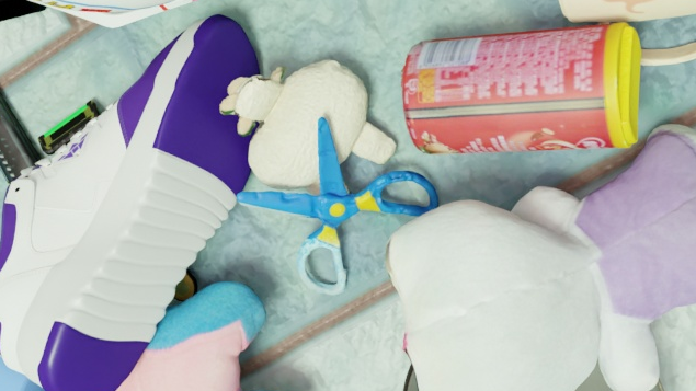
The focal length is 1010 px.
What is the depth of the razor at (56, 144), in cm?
65.2
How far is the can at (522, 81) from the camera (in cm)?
56.0
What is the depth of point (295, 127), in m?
0.58
